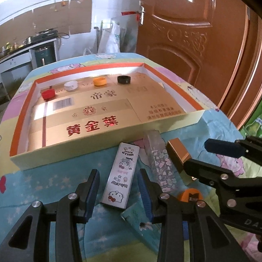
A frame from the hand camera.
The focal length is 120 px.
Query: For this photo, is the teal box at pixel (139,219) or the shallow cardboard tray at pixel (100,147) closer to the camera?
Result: The teal box.
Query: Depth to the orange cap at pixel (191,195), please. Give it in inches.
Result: 4.3 inches.
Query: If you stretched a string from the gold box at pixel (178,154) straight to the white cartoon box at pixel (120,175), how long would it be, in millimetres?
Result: 72 millimetres.
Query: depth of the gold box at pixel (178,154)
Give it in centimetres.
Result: 13.7 centimetres.
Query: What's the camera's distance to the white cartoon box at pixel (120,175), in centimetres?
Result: 12.6 centimetres.
